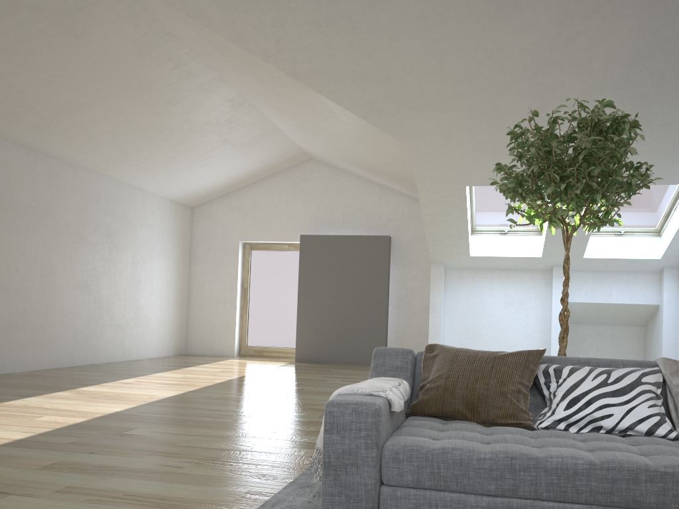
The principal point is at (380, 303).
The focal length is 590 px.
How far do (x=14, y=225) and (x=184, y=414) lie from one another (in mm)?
4108

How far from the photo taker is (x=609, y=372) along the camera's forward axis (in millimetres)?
2461

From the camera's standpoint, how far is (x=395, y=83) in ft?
18.9

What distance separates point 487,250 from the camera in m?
8.87

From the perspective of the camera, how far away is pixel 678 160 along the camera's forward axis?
638 centimetres

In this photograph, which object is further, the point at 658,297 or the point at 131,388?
the point at 658,297

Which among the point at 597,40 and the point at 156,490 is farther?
the point at 597,40

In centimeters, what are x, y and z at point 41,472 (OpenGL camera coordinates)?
(-169, -84, -294)

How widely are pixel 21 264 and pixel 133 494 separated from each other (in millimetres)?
5753

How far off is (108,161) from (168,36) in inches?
111

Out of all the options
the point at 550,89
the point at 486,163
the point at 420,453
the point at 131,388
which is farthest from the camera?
the point at 486,163

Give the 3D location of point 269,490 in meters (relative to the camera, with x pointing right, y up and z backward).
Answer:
(-0.52, -0.88, -2.77)

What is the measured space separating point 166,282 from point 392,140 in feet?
18.3

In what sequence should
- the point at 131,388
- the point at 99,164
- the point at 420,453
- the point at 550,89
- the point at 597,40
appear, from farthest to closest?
the point at 99,164 → the point at 131,388 → the point at 550,89 → the point at 597,40 → the point at 420,453

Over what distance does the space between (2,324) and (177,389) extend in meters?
2.53

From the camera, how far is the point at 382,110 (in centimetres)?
614

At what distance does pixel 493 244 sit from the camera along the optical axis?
8.85 metres

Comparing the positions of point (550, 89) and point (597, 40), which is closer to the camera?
point (597, 40)

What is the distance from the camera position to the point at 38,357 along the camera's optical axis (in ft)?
24.6

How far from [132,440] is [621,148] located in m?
3.29

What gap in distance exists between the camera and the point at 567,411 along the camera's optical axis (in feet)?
7.69

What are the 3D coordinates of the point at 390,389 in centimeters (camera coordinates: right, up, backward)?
(4, -32, -219)

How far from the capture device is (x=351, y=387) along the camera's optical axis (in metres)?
2.21
